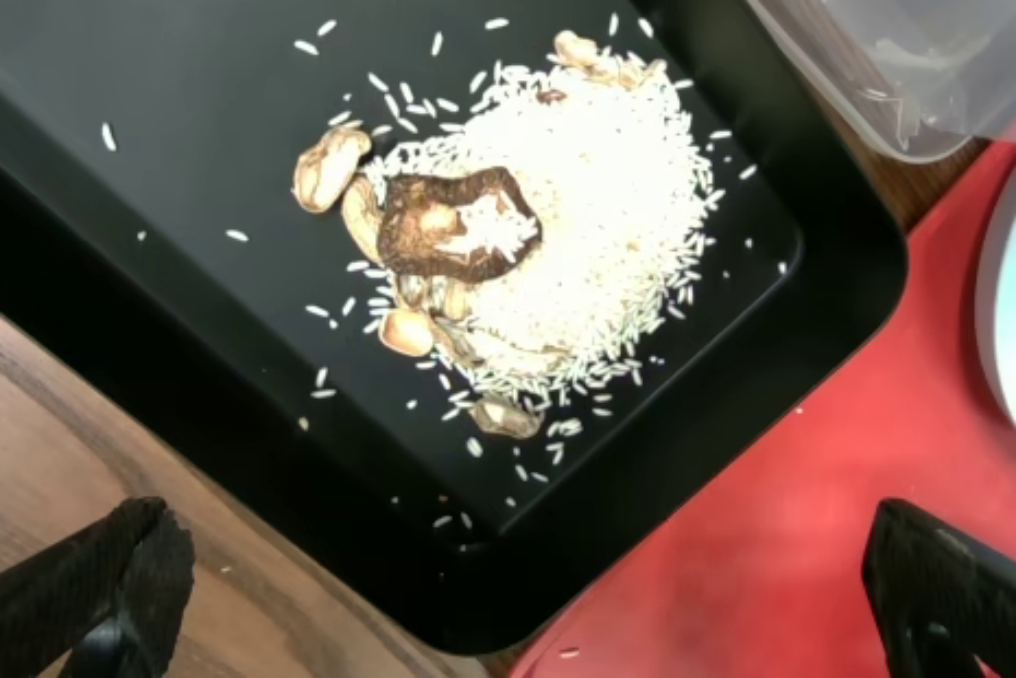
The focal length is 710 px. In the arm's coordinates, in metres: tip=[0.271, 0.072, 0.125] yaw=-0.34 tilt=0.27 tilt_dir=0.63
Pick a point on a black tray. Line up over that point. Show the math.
Black tray: at (71, 44)
Going straight down, the gripper lands at: (460, 302)
Error right in the picture ≈ -0.104 m
Error up in the picture ≈ 0.073 m
Picture right, in the arm's axes = (cos(yaw), sin(yaw)) = (cos(-0.34), sin(-0.34)) = (0.943, -0.333)
Picture up, in the arm's axes = (-sin(yaw), cos(yaw)) = (0.333, 0.943)
Move = error right · picture right + error up · picture up = -0.104 · (0.943, -0.333) + 0.073 · (0.333, 0.943) = (-0.074, 0.103) m
New position = tip + move = (0.271, 0.072) + (-0.074, 0.103) = (0.197, 0.175) m
Distance to move = √((-0.074)² + 0.103²) = 0.127 m
Lined up already (within 0.02 m)? 0.127 ≥ 0.02, so no
